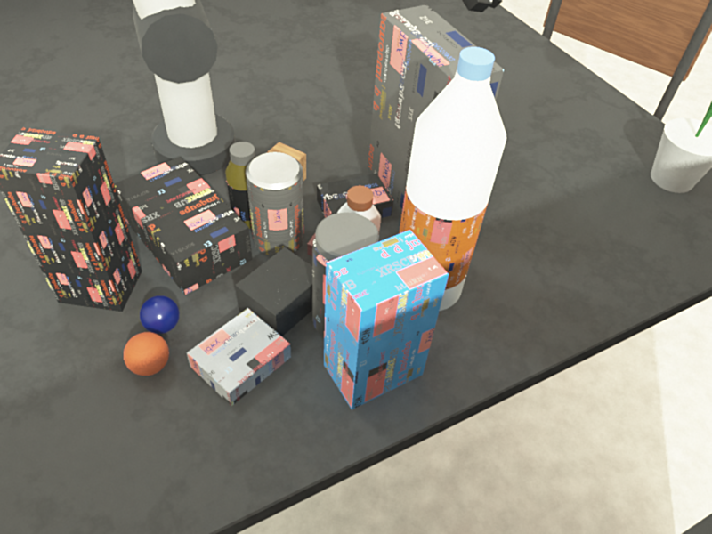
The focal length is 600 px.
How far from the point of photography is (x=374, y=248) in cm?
55.8

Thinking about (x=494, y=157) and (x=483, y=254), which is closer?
(x=494, y=157)

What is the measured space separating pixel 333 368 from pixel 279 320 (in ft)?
0.267

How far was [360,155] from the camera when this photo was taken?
0.923m

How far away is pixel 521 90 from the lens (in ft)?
3.504

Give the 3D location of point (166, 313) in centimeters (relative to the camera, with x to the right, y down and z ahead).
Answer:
(-20.8, 5.1, 66.4)

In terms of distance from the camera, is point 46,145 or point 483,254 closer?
point 46,145

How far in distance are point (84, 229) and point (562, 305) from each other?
1.813ft

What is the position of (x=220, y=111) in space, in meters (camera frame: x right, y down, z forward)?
(-0.220, -0.251, 0.978)

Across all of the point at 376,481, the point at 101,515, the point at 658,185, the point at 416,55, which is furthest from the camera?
the point at 376,481

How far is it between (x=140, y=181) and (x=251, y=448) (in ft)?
1.231

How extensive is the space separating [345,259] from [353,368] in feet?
0.366

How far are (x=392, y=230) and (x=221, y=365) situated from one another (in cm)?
30.6

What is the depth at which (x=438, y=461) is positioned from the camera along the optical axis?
1.490 metres

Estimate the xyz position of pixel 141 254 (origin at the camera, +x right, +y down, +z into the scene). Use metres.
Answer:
(-0.272, -0.016, 0.768)

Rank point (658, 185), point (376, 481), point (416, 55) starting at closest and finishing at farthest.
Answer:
point (416, 55)
point (658, 185)
point (376, 481)

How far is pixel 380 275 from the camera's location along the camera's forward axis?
537mm

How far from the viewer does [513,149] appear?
3.125 feet

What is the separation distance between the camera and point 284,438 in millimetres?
614

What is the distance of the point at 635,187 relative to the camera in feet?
2.978

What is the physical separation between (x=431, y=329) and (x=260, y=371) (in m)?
0.186

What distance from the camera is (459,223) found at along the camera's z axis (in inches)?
24.46
